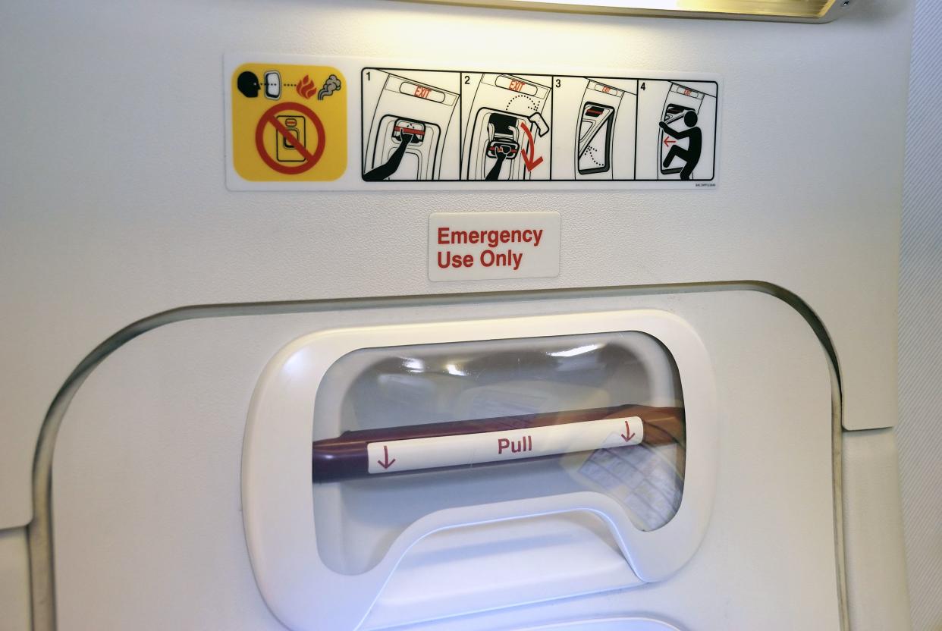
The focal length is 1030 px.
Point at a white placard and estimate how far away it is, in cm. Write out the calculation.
Position in the image: (464, 125)
Edge pixels: (227, 121), (717, 129)
Apparent span = √((717 - 227)² + (129 - 121)²) = 490 px
Real span ≈ 30.8 cm
Distance = focal length · real span / apparent span = 1030 · 30.8 / 490 = 64.7 cm
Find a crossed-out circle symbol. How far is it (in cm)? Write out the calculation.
Position in the image: (289, 139)
Edge pixels: (267, 111), (312, 166)
Apparent span = √((312 - 267)² + (166 - 111)²) = 71 px
Real span ≈ 4.3 cm
Distance = focal length · real span / apparent span = 1030 · 4.3 / 71 = 62.4 cm
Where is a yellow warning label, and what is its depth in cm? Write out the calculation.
Position in the image: (288, 123)
Edge pixels: (255, 63), (321, 181)
Apparent span = √((321 - 255)² + (181 - 63)²) = 135 px
Real span ≈ 8.1 cm
Distance = focal length · real span / apparent span = 1030 · 8.1 / 135 = 61.8 cm
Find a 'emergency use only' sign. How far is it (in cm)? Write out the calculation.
Position in the image: (493, 246)
Edge pixels: (428, 248), (559, 244)
Apparent span = √((559 - 428)² + (248 - 244)²) = 131 px
Real span ≈ 8.4 cm
Distance = focal length · real span / apparent span = 1030 · 8.4 / 131 = 66.0 cm
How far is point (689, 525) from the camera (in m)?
0.71
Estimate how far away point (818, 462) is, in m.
0.75
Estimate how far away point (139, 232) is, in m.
0.59
